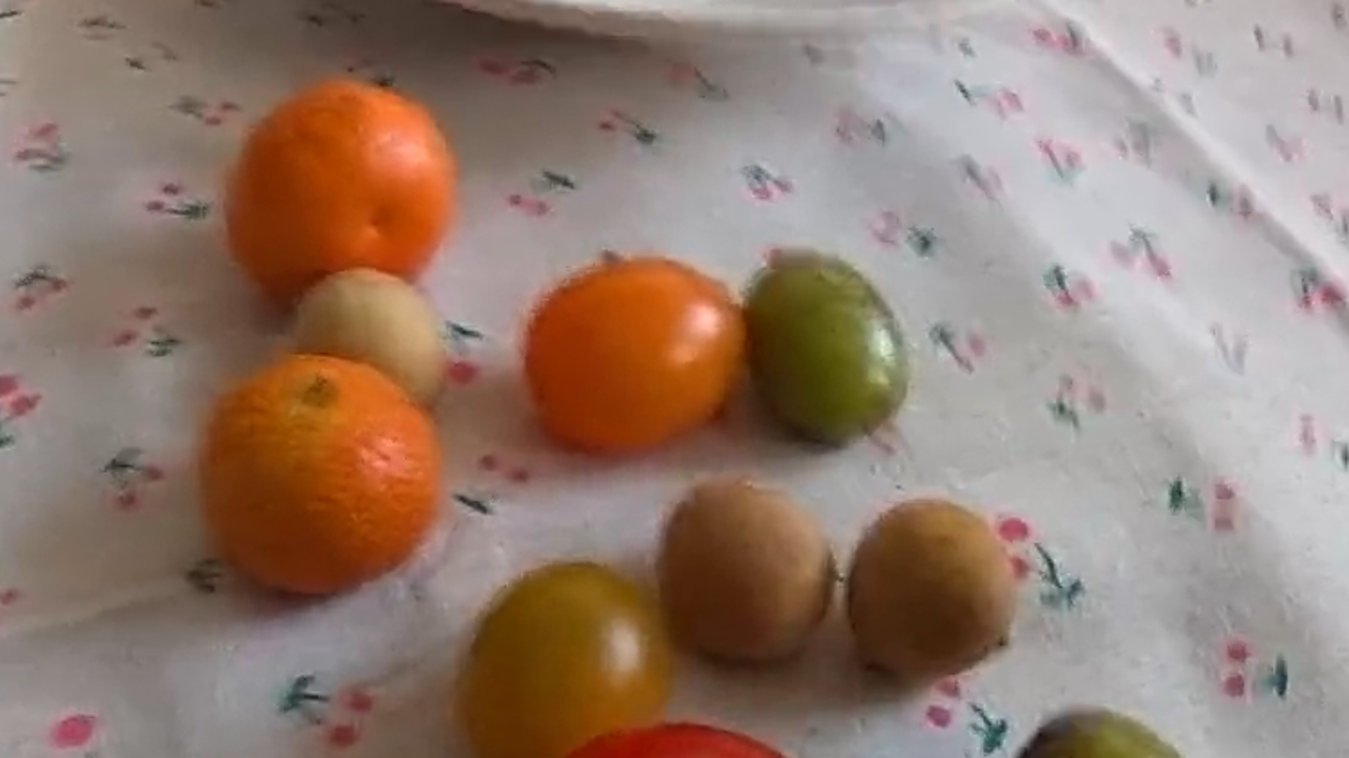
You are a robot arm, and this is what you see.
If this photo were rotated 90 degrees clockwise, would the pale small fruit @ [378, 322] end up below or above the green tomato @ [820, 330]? Above.
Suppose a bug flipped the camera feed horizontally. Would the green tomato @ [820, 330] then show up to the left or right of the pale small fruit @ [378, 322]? Left.
